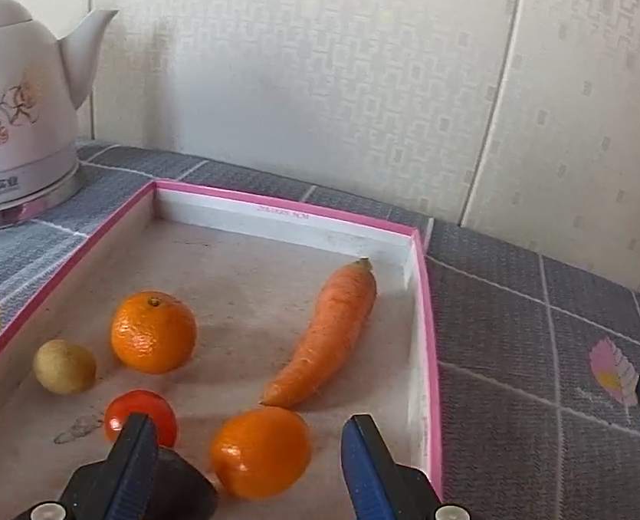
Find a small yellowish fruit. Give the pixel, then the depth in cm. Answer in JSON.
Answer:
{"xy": [65, 368], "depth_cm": 17.5}

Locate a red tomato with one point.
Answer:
[142,401]

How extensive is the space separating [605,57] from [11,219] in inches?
18.93

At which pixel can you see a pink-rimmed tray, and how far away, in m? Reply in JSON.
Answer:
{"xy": [427, 348], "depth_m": 0.213}

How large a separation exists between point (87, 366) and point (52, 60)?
24.3cm

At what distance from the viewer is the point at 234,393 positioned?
20.7cm

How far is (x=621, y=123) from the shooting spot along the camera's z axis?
12.76 inches

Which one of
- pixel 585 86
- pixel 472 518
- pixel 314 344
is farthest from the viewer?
pixel 585 86

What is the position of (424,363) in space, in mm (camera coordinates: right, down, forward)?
(49, 47, 212)

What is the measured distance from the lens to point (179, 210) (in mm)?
320

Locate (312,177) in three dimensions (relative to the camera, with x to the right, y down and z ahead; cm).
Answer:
(-0.6, -7.5, 42.9)

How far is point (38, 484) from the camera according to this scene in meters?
0.145

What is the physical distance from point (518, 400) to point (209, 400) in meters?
0.165

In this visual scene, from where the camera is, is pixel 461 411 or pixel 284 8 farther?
pixel 284 8

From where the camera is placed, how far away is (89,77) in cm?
32.5

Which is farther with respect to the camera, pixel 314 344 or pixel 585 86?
pixel 585 86

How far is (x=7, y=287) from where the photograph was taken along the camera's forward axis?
0.238m

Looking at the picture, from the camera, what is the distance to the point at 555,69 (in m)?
0.324

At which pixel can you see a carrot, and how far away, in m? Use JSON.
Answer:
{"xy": [320, 340], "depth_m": 0.218}

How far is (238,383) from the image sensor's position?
21.3 cm

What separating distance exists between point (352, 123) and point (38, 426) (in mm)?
331
